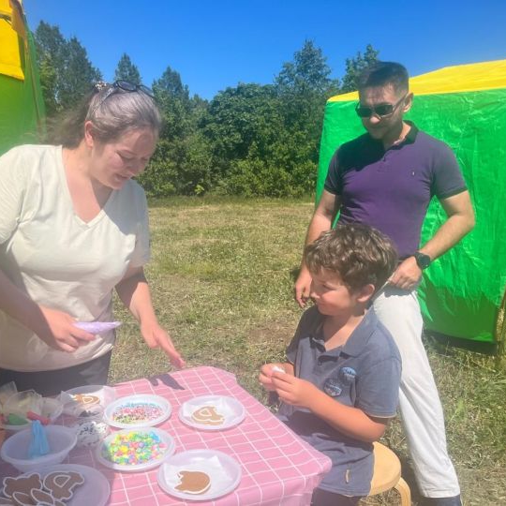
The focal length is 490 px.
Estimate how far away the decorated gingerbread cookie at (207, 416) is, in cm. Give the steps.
Endpoints: (191, 415), (224, 419)
Real size ≈ 10.4 cm
Apparent size = √((224 − 191)² + (419 − 415)²) = 33 px
Depth = focal length × real size ÷ apparent size = 490 × 10.4 ÷ 33 = 154.4 cm
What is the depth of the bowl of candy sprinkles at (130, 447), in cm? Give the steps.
Endpoints: (95, 453), (174, 446)
Real size ≈ 21.9 cm
Apparent size = √((174 − 95)² + (453 − 446)²) = 79 px
Depth = focal length × real size ÷ apparent size = 490 × 21.9 ÷ 79 = 135.8 cm
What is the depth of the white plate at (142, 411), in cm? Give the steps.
Endpoints: (103, 413), (171, 407)
Real size ≈ 22.3 cm
Apparent size = √((171 − 103)² + (413 − 407)²) = 68 px
Depth = focal length × real size ÷ apparent size = 490 × 22.3 ÷ 68 = 160.7 cm
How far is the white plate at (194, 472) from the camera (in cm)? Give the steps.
Endpoints: (157, 475), (242, 475)
Real size ≈ 21.7 cm
Apparent size = 242 − 157 = 85 px
Depth = focal length × real size ÷ apparent size = 490 × 21.7 ÷ 85 = 125.1 cm
